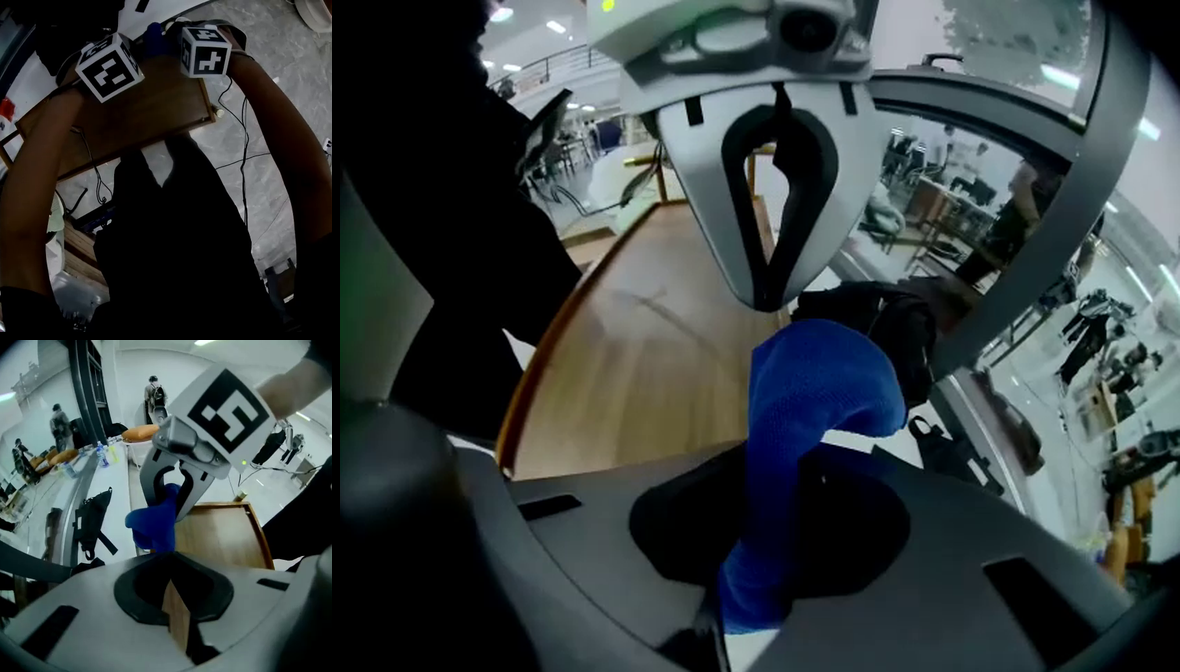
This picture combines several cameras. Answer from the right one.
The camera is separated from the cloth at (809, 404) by 3 inches.
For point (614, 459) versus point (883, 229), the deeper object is point (883, 229).
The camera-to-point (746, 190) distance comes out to 3 inches.
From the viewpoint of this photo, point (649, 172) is 35 inches away.
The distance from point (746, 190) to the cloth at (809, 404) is 4 inches.
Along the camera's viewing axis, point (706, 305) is 10 inches out.
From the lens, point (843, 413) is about 3 inches away.
